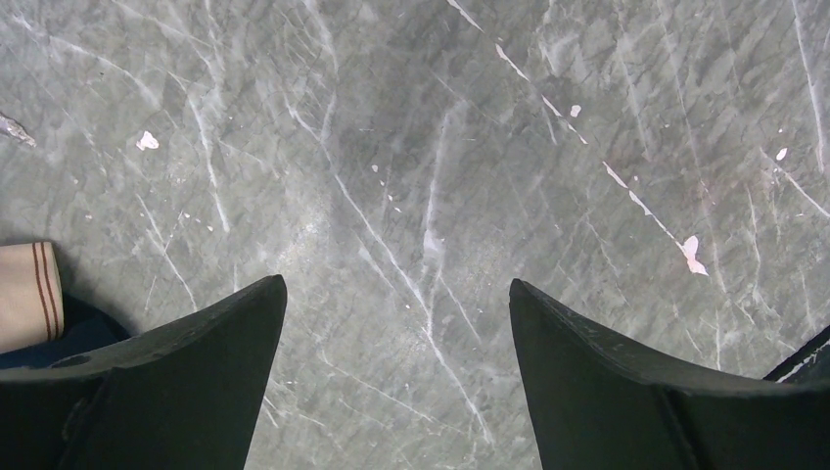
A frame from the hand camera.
By how much, and which way, is the tan-banded garment at [24, 293] off to the side of the gripper in metres? 0.219 m to the left, more or less.
Forward distance along the approach axis, fingertips to the tan-banded garment at [24, 293] in metres? 0.045 m more.
